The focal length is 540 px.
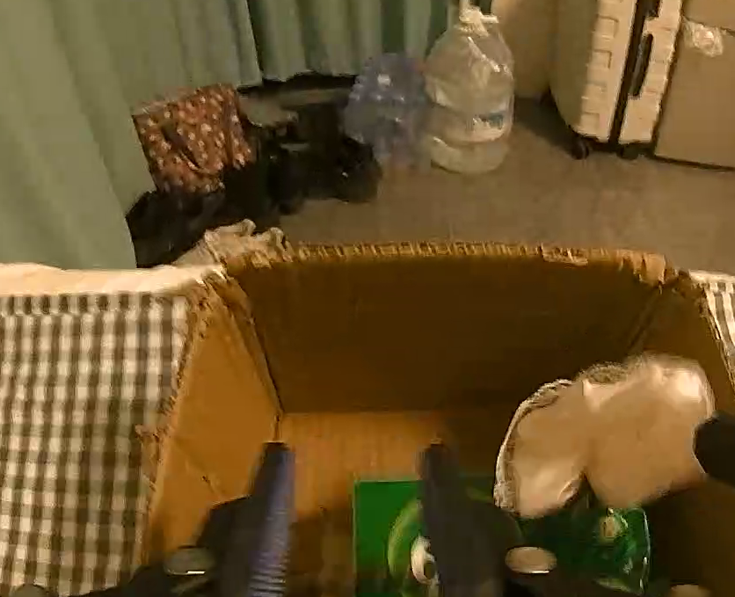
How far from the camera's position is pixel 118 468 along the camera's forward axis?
0.317 metres

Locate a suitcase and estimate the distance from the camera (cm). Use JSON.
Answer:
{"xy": [607, 46], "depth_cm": 125.6}

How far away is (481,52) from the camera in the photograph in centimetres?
123.9

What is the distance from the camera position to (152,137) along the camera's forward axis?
4.333 feet

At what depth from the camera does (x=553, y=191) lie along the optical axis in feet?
4.676

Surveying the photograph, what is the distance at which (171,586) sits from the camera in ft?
0.231

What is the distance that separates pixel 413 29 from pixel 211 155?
32.84 inches

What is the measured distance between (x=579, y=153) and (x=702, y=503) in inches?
59.62

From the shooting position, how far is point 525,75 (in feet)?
5.711

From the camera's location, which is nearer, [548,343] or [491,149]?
[548,343]

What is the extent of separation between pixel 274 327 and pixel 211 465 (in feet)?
0.247

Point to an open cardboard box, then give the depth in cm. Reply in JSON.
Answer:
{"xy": [462, 252], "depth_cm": 22.5}

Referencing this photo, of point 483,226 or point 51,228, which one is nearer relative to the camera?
point 51,228

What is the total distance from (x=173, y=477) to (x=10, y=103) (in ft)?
2.592

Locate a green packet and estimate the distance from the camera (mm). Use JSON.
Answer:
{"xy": [388, 564], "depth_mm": 205}

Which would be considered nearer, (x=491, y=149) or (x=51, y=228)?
(x=51, y=228)

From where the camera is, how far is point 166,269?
44.2 cm

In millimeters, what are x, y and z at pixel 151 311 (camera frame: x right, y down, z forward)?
(-164, 9, 389)

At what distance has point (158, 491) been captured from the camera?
170 mm

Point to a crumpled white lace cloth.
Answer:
[607, 433]

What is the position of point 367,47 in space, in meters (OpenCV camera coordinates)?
(0.003, -0.893, 1.774)

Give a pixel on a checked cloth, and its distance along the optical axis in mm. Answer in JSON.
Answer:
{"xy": [23, 424], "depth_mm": 331}
